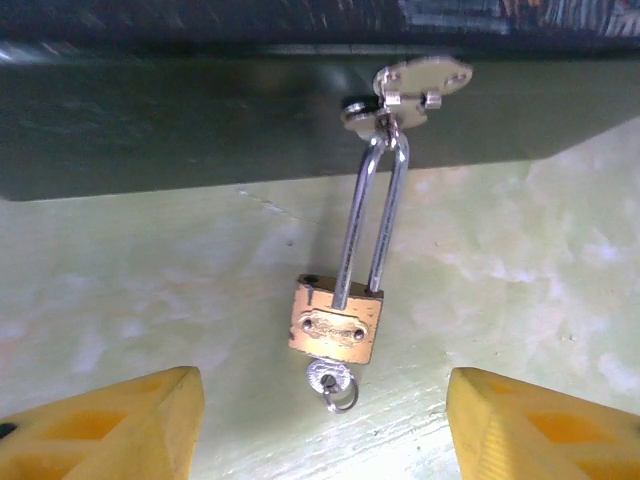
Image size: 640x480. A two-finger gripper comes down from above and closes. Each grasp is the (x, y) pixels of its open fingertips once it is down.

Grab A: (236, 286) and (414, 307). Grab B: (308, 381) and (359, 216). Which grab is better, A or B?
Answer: A

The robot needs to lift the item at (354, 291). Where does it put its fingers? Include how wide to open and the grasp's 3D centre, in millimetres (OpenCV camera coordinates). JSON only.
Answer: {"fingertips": [[241, 309], [406, 329]], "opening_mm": 63, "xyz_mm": [3, 29, 143]}

